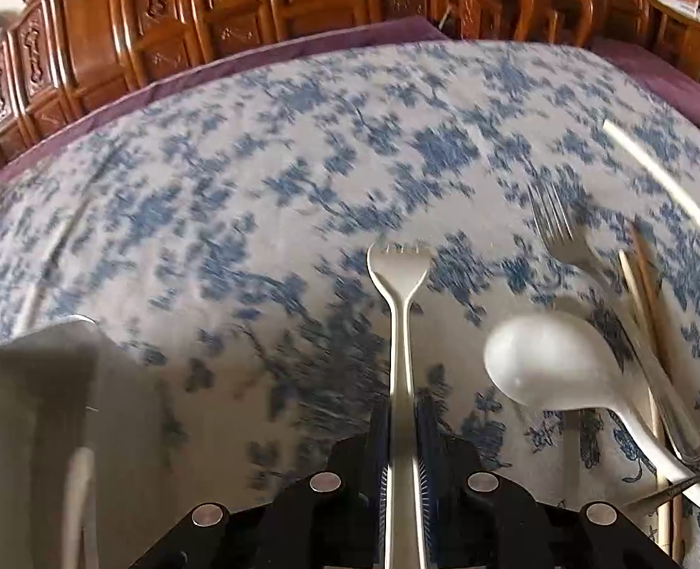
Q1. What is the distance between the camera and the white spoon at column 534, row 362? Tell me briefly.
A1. Close to 135 mm.

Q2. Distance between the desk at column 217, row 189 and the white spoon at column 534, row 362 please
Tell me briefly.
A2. Straight line: 245 mm.

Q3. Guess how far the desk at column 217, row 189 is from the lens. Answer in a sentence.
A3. The camera is 274 mm from the desk at column 217, row 189.

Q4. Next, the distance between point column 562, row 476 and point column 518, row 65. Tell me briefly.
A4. Straight line: 455 mm.

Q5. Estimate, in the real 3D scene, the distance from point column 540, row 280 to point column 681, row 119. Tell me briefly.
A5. approx 386 mm

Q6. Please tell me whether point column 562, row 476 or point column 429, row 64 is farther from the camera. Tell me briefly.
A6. Looks like point column 429, row 64.

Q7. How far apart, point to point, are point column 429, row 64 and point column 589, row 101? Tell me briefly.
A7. About 187 mm, straight-line.

